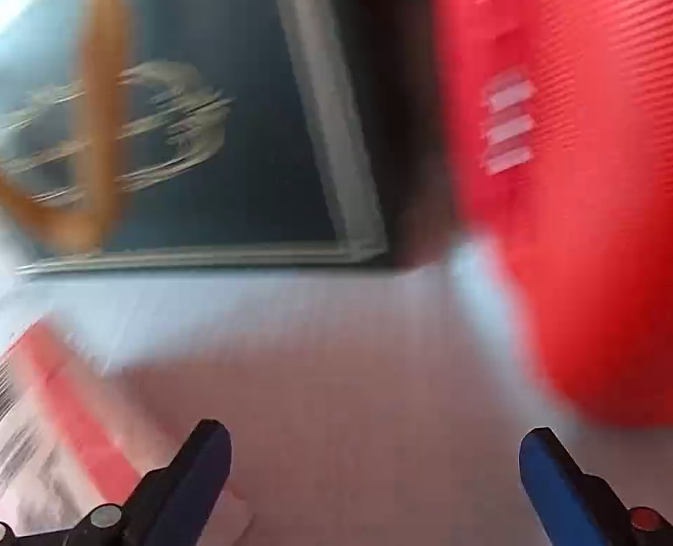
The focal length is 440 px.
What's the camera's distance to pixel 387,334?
~17.2 cm
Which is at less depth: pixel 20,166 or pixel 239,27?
pixel 239,27
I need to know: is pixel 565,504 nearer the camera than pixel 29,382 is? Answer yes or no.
yes
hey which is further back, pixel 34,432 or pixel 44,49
pixel 44,49
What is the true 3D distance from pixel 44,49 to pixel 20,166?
~9.2 cm
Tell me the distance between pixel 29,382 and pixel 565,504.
~17.5 cm
